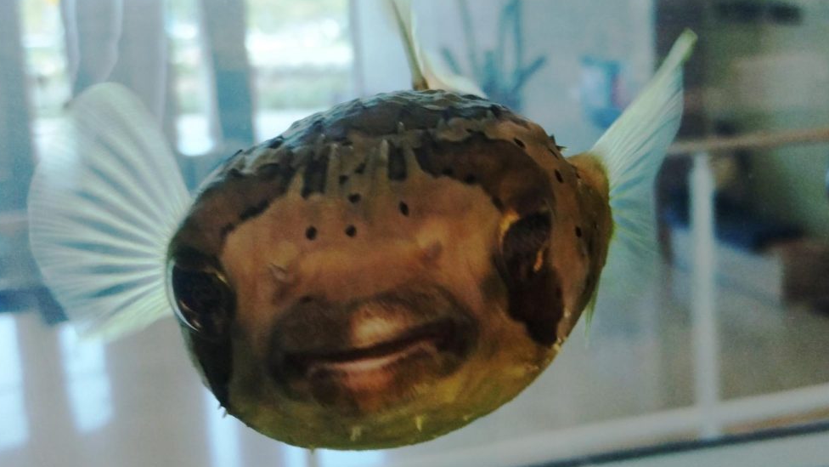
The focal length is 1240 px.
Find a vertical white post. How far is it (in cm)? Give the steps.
Location: (704, 296)
Edge pixels: (701, 153), (708, 436)
Size in pixels = sqrt((708 - 701)^2 + (436 - 153)^2) = 283 px
True size ≈ 85.0 cm
Distance from the camera = focal length * true size / size in pixels = 1240 * 85.0 / 283 = 372.4 cm
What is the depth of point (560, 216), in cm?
201.4
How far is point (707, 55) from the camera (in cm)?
446.1
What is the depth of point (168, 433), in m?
4.316
